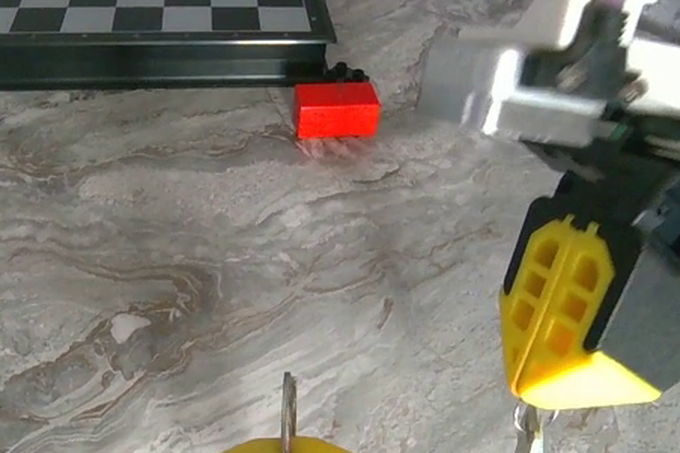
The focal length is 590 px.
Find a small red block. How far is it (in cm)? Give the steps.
Position in the image: (328, 109)
Edges: (293, 111), (379, 108)
Size in the image = sqrt((379 - 293)^2 + (111 - 108)^2) = 86 px
Real size: about 6.3 cm
Distance = focal length * real size / size in the image = 590 * 6.3 / 86 = 43.2 cm
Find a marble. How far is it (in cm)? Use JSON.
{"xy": [41, 282], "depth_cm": 35.0}
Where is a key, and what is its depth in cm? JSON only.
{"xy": [531, 435], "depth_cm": 22.8}
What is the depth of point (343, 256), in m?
0.373
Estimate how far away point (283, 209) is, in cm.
39.7
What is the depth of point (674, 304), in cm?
17.4
